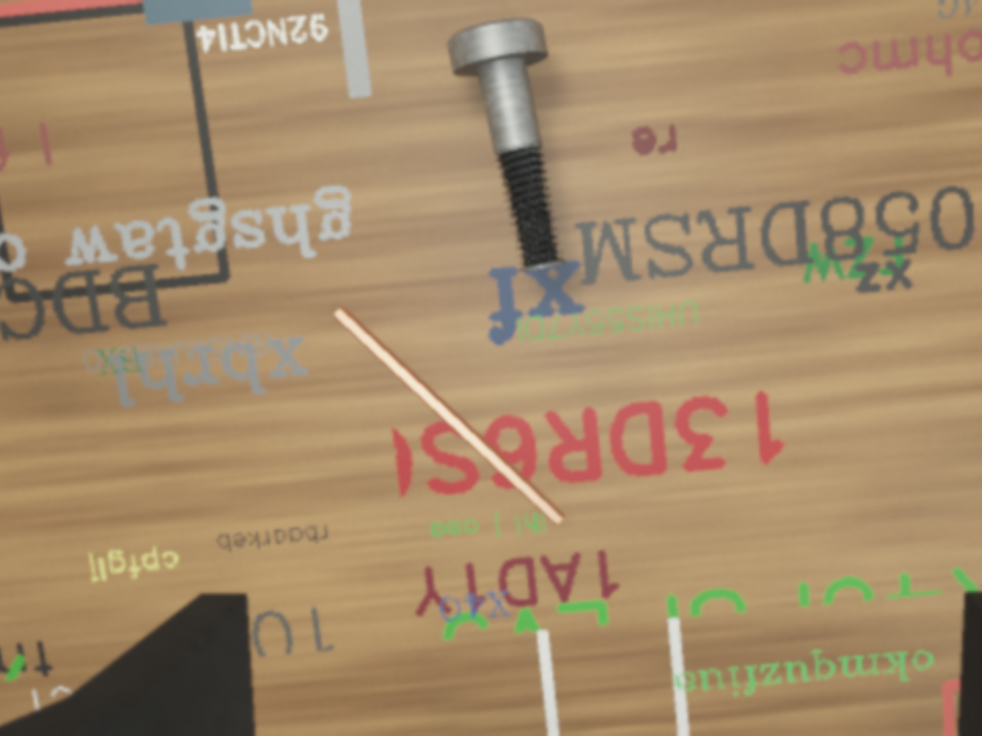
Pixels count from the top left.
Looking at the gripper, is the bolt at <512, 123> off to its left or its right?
left
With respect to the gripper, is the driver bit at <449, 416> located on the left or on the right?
left
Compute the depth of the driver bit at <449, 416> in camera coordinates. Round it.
around 8 in
